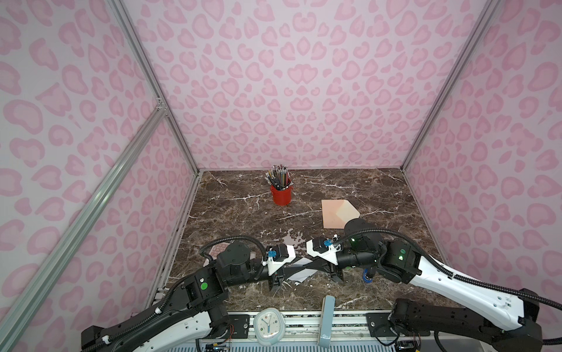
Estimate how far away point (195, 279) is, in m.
0.50
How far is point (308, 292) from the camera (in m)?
0.82
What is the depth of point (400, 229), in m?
0.99
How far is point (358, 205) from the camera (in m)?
1.07
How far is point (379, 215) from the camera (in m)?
1.04
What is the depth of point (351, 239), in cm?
50.0
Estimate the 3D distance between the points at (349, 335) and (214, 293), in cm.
51.2
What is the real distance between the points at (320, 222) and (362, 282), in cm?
30.2
